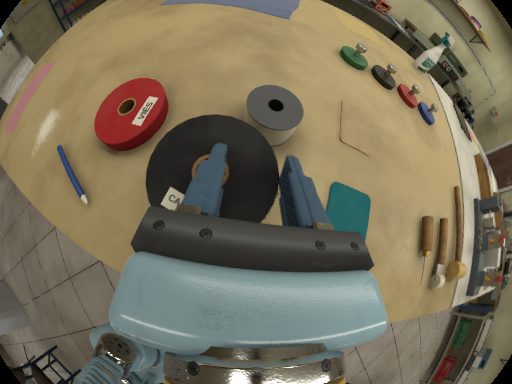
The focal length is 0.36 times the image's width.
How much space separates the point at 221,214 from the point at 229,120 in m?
0.09

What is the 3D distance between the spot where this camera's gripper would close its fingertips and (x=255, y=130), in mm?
36

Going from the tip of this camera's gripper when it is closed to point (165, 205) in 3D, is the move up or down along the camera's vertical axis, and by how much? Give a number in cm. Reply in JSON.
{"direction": "down", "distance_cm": 3.5}

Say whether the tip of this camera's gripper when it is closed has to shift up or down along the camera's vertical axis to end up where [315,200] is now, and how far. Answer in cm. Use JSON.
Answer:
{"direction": "down", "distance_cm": 2.9}

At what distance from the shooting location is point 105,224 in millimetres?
181

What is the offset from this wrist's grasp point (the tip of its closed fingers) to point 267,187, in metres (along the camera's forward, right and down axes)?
(0.003, 0.011, 0.020)

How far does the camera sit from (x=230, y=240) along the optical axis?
6.1cm

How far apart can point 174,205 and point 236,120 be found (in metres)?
0.10

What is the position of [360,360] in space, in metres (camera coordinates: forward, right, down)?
(0.944, 0.939, 1.515)

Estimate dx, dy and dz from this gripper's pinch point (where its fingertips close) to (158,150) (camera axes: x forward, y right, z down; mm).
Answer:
(-4, -87, -14)

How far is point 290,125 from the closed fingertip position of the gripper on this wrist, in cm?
8.3

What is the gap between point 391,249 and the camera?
0.24 m

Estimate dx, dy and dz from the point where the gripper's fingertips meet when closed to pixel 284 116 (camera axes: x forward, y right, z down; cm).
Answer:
(5.0, 3.5, -6.5)

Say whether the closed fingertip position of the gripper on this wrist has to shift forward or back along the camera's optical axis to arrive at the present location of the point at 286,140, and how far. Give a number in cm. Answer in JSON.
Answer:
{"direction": "forward", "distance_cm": 9.2}

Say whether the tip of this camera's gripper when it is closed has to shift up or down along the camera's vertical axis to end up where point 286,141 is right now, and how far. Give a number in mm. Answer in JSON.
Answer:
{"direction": "up", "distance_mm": 47}

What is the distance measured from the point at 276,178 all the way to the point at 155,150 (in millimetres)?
113

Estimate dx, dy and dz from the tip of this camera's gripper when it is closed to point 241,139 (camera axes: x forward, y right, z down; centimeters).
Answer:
(0.9, -1.2, -2.4)

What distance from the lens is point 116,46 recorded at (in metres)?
0.24

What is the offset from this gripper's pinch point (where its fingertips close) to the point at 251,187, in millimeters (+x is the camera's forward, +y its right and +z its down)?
(1, -2, 20)

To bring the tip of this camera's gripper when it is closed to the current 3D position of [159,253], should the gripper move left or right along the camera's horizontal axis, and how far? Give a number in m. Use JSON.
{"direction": "left", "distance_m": 0.030}
